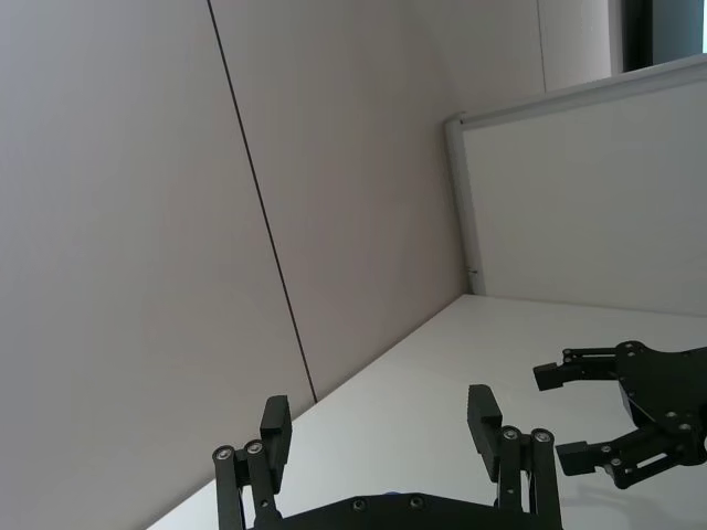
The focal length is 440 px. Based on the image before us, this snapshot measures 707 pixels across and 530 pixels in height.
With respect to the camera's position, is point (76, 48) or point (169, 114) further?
point (169, 114)

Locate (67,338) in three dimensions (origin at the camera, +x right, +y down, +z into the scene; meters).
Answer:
(-0.273, 0.076, 0.409)

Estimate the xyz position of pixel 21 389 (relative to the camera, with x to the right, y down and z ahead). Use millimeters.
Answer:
(-297, 116, 383)

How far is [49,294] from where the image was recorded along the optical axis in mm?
399

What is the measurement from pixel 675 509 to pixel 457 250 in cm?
55.5

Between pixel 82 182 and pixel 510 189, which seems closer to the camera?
pixel 82 182

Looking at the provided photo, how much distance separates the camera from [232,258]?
53.2cm

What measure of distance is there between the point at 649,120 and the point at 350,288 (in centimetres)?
47.4

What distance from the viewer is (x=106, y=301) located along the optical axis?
0.43 metres

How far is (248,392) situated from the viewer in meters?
0.55

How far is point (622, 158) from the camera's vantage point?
616 mm

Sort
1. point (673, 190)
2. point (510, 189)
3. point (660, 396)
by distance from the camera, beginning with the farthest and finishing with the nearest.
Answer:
point (510, 189) > point (673, 190) > point (660, 396)

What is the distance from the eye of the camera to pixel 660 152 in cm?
58.4

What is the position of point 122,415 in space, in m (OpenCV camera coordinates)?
(-0.240, 0.162, 0.444)

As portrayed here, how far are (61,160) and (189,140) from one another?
0.13m

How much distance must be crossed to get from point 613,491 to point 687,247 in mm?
383

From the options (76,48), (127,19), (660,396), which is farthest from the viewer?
(127,19)

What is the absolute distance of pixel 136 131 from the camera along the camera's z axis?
1.473 feet

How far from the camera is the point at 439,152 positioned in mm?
808

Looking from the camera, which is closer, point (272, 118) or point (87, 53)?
point (87, 53)

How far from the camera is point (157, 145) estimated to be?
464mm

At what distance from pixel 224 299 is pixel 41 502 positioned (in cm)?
25.3

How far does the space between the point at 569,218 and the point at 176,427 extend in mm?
635
